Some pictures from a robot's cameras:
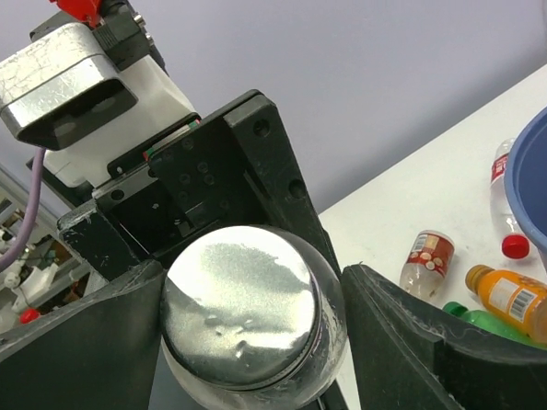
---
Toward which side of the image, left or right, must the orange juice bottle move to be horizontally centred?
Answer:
Left
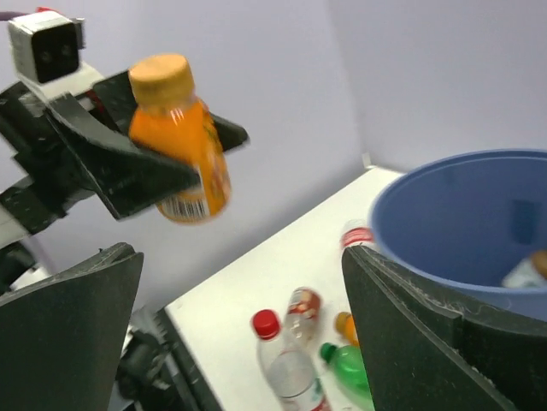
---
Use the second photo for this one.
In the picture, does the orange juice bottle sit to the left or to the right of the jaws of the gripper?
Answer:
Left
